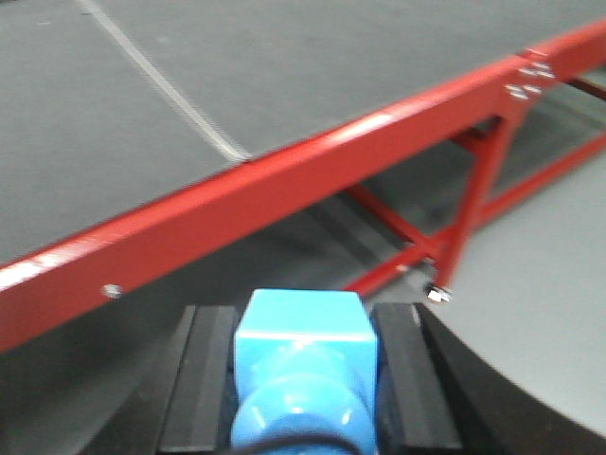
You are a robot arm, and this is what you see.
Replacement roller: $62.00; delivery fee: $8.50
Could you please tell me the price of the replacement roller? The replacement roller costs $62.00.
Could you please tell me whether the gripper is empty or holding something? Holding
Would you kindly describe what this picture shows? A dark gripper holds a glossy light-blue object in front of a red-framed structure with a dark flat surface, standing on a grey floor.
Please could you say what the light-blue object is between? The dark gripper fingers
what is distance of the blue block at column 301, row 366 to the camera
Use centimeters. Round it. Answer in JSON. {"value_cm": 10}
